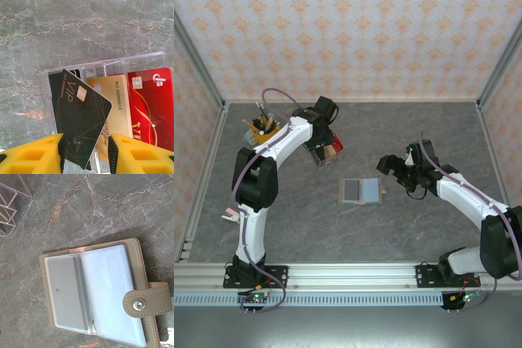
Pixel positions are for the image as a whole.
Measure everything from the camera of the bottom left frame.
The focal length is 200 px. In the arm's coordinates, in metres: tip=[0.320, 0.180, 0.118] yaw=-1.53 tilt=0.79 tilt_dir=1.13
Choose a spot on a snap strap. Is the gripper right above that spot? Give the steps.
Snap strap: pixel (146, 301)
Going straight down, the gripper lands at: (170, 274)
Gap right in the picture ~ -0.007 m
Gap up in the picture ~ -0.017 m
Picture right, in the arm's axes = (cos(yaw), sin(yaw)) = (cos(-1.53), sin(-1.53)) = (0.041, -0.999)
Picture up, in the arm's axes = (-sin(yaw), cos(yaw)) = (0.999, 0.041)
Move = gap right * picture right + gap up * picture up = -0.007 * (0.041, -0.999) + (-0.017) * (0.999, 0.041) = (-0.017, 0.006) m
New position = tip + move = (0.320, 0.180) + (-0.017, 0.006) = (0.303, 0.186) m
Distance to move = sqrt((-0.017)**2 + 0.006**2) = 0.018 m
Lined up (within 0.02 m)? 0.018 < 0.02, so yes
